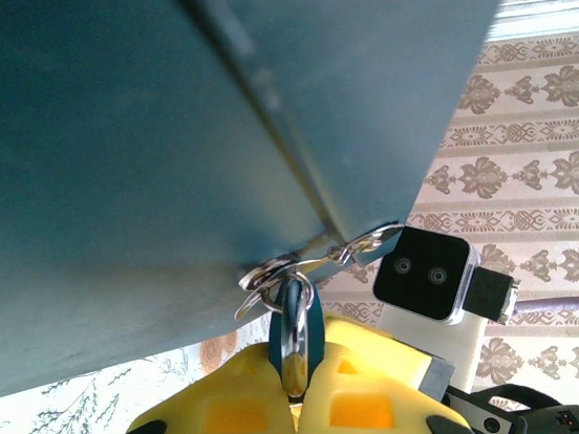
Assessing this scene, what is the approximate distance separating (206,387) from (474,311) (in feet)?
0.518

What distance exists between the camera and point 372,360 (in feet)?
0.398

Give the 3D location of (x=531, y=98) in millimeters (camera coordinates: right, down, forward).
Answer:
(388, -191, 654)

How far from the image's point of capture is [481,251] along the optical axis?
0.634m

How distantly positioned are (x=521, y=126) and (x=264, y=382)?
709 millimetres

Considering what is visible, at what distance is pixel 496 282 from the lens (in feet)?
0.630

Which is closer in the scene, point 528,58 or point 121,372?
point 121,372

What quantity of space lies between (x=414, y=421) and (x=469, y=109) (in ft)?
2.302

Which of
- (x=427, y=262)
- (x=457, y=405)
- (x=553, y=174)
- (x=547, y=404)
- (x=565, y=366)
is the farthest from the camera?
(x=553, y=174)

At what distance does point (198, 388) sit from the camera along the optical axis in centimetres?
7.3

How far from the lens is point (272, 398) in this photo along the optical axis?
7.0cm

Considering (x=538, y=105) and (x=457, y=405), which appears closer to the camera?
(x=457, y=405)

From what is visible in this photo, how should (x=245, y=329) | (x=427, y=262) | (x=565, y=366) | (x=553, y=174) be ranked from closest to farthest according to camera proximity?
(x=427, y=262)
(x=245, y=329)
(x=565, y=366)
(x=553, y=174)

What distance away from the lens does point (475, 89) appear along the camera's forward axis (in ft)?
2.214

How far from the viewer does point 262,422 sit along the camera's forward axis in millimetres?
68

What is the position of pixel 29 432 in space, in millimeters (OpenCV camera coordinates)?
(-89, 74, 137)

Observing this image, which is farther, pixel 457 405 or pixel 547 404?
pixel 547 404

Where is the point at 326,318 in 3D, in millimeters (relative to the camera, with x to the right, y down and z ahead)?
(11, 30, 122)

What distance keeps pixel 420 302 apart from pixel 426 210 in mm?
492

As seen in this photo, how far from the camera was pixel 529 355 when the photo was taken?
0.597 m

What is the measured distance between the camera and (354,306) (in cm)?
65.3

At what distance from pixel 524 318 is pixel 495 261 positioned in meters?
0.092

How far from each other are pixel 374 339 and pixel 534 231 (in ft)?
2.000
